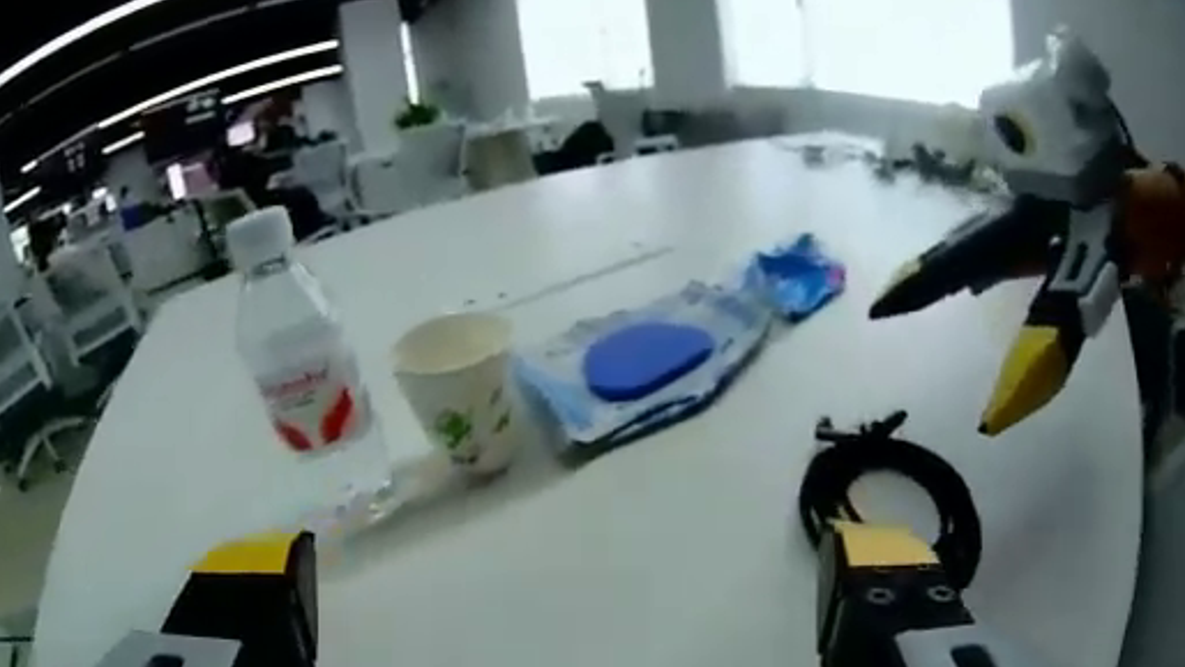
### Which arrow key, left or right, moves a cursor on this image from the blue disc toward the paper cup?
left

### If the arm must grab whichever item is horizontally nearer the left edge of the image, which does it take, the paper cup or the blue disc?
the paper cup

